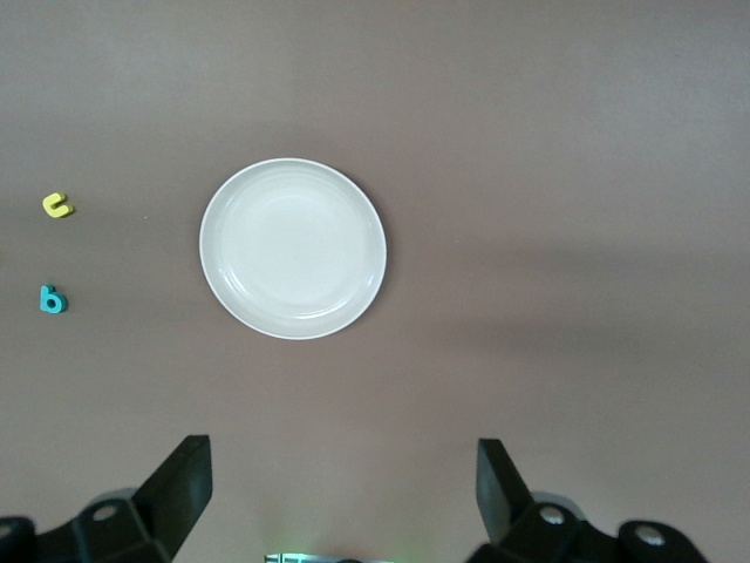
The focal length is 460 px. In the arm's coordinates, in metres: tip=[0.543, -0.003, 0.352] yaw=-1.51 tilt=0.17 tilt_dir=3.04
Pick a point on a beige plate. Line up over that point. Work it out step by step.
Beige plate: at (294, 249)
Spot straight below the gripper: (372, 251)
Offset right in the image: about -0.087 m
Offset up in the image: about 0.001 m
Image right, in the arm's axes = (cos(yaw), sin(yaw)) = (cos(-1.51), sin(-1.51)) = (0.061, -0.998)
Image up, in the arm's axes = (-sin(yaw), cos(yaw)) = (0.998, 0.061)
Move = offset right * image right + offset up * image up = -0.087 * (0.061, -0.998) + 0.001 * (0.998, 0.061) = (-0.004, 0.087) m
Target = tip + move = (0.543, -0.003) + (-0.004, 0.087) = (0.539, 0.084) m
Distance to move = sqrt((-0.004)^2 + 0.087^2) = 0.087 m
Lined up before the move (within 0.02 m)? 0.087 >= 0.02, so no
